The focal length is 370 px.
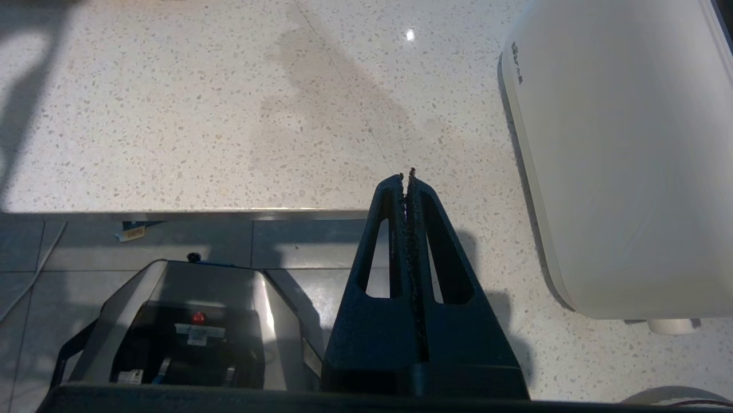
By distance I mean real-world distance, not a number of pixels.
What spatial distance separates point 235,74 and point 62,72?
141 millimetres

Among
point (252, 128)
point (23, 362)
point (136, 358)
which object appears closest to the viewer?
point (252, 128)

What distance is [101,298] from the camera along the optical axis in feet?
3.366

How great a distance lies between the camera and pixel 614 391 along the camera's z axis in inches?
10.66

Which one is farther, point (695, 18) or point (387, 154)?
point (387, 154)

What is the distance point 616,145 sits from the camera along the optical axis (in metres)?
0.196

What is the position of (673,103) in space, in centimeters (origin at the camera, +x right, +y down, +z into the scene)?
(13.8, -4.8, 16.6)

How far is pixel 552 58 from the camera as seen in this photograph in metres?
0.241

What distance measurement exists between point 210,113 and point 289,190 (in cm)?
9.2

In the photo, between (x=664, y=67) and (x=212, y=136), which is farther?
(x=212, y=136)

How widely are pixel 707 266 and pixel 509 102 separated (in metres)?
0.179

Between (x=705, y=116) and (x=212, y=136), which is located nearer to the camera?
(x=705, y=116)

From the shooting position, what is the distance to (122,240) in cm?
106.9

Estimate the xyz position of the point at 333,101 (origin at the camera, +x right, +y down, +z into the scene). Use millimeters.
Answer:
(-29, -89, 305)

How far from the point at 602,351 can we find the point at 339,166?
0.244 m

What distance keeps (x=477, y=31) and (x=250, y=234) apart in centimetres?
91.7

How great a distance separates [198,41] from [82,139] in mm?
122

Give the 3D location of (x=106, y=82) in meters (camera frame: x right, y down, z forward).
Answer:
(-0.216, -0.104, 0.301)

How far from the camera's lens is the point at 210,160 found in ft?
0.951

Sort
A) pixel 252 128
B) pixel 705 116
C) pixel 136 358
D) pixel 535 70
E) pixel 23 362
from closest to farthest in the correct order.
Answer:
pixel 705 116 < pixel 535 70 < pixel 252 128 < pixel 136 358 < pixel 23 362

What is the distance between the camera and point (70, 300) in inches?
40.15

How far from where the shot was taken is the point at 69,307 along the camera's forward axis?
1.014m

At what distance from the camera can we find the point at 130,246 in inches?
42.00
